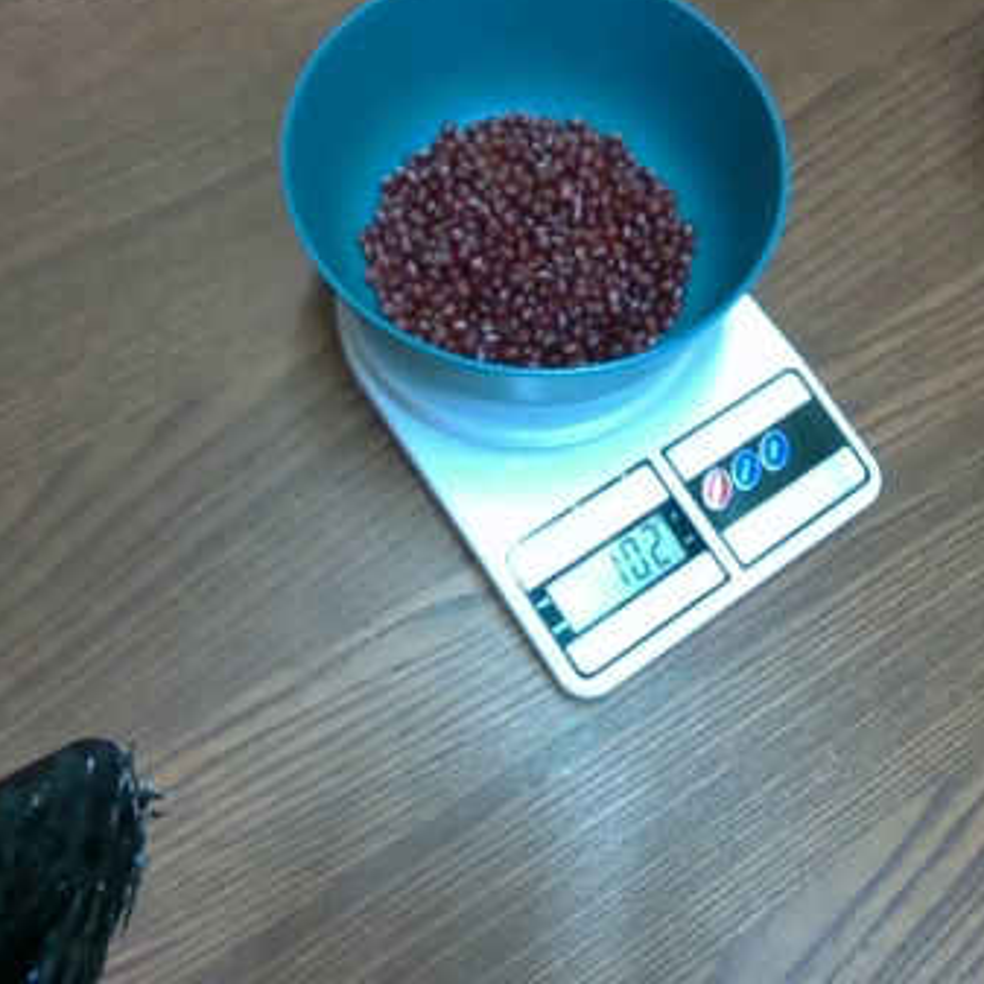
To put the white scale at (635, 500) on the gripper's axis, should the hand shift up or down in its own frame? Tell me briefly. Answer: Move down.
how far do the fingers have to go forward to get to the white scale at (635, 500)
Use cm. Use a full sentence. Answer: In the pointing direction, the distance still to close between the jaws and the white scale at (635, 500) is 24.3 cm.
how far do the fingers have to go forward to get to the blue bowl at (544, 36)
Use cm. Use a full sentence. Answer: In the pointing direction, the distance still to close between the jaws and the blue bowl at (544, 36) is 32.4 cm.
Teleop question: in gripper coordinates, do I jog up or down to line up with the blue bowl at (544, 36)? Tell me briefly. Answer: Shift up.
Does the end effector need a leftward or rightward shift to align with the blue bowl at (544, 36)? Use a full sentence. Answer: Relative to my fingers, the blue bowl at (544, 36) is on my left.
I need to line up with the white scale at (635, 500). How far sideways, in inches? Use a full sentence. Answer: Laterally, the white scale at (635, 500) lies away from the gripper tips by 0.5 in to the right.
